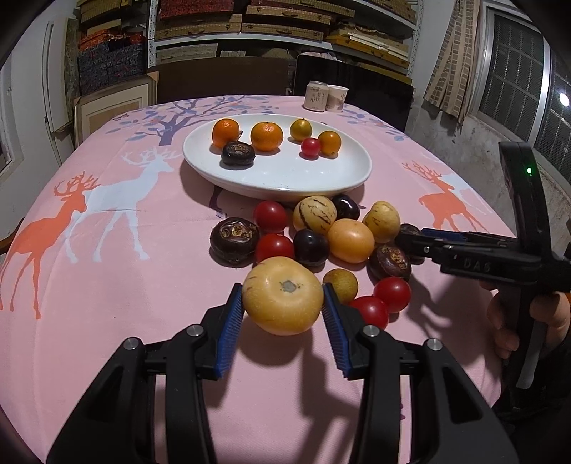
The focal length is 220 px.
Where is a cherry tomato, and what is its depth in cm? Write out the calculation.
Pixel: (270, 216)
Edges: (253, 217), (287, 217)
Size in the image = 287 − 253 = 34 px
Physical size ≈ 3.0 cm
Depth = focal length × physical size ÷ size in the image = 220 × 3.0 ÷ 34 = 19.4 cm
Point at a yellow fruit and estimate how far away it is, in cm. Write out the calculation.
Pixel: (282, 295)
Edges: (248, 273), (315, 320)
Size in the image = √((315 − 248)² + (320 − 273)²) = 82 px
Physical size ≈ 4.2 cm
Depth = focal length × physical size ÷ size in the image = 220 × 4.2 ÷ 82 = 11.3 cm
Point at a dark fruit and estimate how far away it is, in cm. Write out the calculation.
Pixel: (235, 237)
Edges: (223, 261), (244, 219)
Size in the image = √((244 − 223)² + (261 − 219)²) = 47 px
Physical size ≈ 3.8 cm
Depth = focal length × physical size ÷ size in the image = 220 × 3.8 ÷ 47 = 17.8 cm
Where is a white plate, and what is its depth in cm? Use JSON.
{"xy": [282, 176], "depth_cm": 26.4}
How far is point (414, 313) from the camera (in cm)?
15.5
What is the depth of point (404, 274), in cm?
16.3
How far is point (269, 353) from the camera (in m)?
0.127
